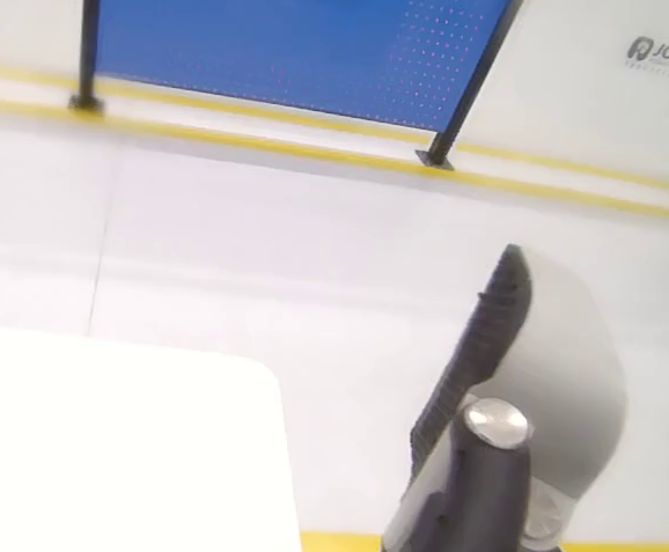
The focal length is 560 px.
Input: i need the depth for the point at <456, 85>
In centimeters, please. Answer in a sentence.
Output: Measured from the camera, the point at <456, 85> is 229.1 cm away.
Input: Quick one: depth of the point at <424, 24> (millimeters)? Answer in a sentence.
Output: The range from the camera to the point at <424, 24> is 2104 mm.
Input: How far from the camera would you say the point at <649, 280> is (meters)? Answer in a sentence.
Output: The point at <649, 280> sits 2.196 m from the camera.
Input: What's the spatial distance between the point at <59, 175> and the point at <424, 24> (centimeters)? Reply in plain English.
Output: Straight-line distance, the point at <59, 175> to the point at <424, 24>: 140.4 cm.
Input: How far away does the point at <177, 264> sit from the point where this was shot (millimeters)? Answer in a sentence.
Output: The point at <177, 264> appears at a camera distance of 1481 mm.
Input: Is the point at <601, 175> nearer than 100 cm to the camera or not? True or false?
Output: False.
